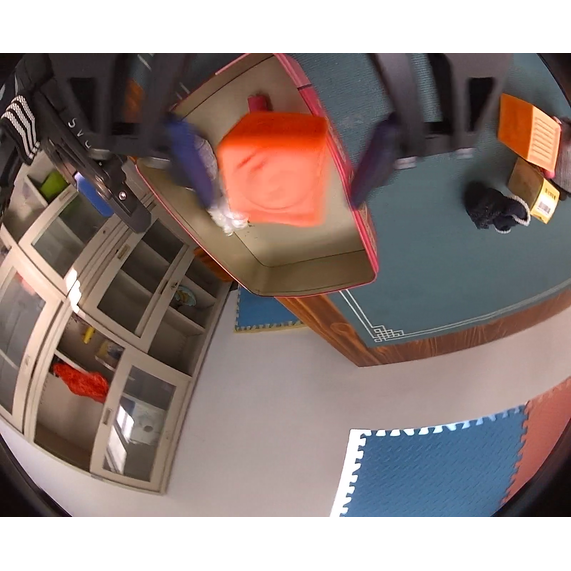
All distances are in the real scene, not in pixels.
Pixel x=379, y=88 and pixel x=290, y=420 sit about 90cm from each other.
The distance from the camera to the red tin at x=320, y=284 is 27cm.
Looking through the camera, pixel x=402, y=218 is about 22cm away.
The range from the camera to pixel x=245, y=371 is 96cm.
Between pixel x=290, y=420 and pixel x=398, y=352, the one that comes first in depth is pixel x=398, y=352.
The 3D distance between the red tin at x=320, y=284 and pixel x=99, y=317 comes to 113cm.
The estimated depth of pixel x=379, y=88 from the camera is 13cm.
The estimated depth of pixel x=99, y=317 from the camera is 80cm.
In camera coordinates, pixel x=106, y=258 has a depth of 93cm.
